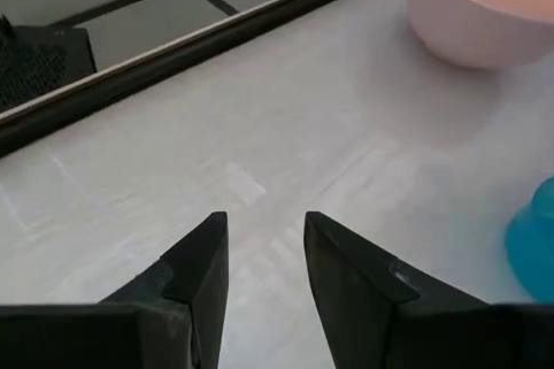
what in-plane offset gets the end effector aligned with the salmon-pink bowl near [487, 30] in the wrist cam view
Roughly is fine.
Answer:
Slide 0.24 meters to the right and 0.06 meters up.
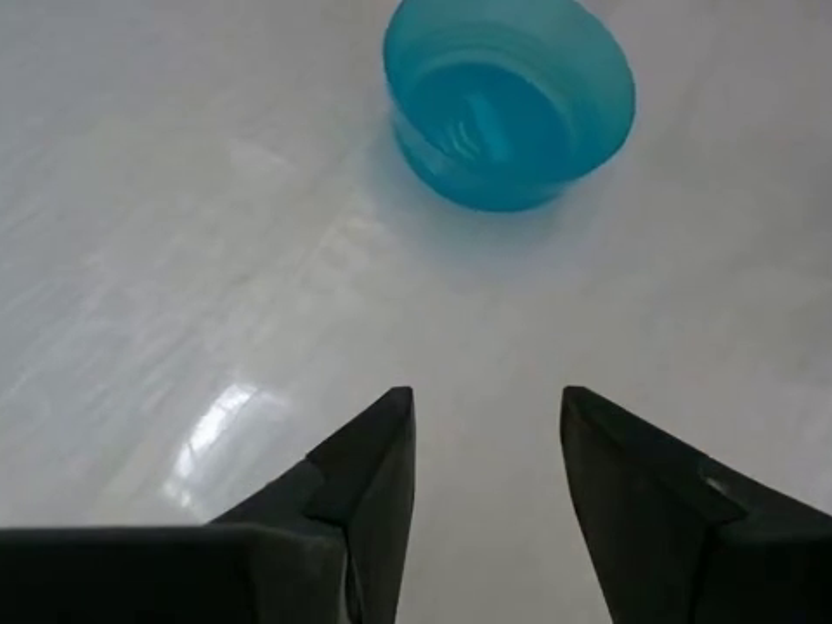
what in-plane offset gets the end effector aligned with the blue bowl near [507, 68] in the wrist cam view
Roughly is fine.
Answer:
Slide 0.03 meters to the right and 0.08 meters up.
